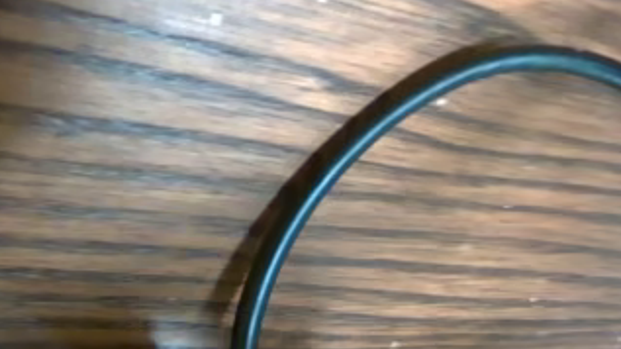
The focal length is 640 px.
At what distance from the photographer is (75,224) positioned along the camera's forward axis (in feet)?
0.26

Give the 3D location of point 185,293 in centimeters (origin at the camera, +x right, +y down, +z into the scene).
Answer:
(-1.8, 1.7, 9.0)

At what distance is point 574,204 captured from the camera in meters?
0.12

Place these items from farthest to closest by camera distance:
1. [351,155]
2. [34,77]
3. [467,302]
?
[467,302] > [351,155] > [34,77]

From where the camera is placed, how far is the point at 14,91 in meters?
0.07

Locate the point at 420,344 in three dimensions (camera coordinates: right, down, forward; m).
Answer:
(0.019, 0.030, 0.114)

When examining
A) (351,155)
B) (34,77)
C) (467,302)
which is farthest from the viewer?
(467,302)

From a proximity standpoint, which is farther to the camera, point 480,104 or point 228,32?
point 480,104

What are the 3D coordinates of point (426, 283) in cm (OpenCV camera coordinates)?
(1.9, 1.8, 11.0)

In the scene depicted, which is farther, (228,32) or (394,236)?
(394,236)

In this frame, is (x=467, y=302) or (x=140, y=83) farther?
(x=467, y=302)

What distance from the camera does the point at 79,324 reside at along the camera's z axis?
0.08 metres

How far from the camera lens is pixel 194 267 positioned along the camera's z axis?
0.09 metres

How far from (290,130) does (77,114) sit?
29 mm

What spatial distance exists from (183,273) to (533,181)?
0.203 ft

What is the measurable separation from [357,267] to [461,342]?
3.1cm

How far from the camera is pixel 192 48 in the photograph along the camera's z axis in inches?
3.07

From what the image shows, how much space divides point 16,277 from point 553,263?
93mm

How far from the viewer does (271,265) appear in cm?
9.2

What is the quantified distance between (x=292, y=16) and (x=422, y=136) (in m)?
0.03

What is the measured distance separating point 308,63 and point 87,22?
0.03m

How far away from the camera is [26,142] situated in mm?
73

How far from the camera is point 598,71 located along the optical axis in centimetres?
10.6
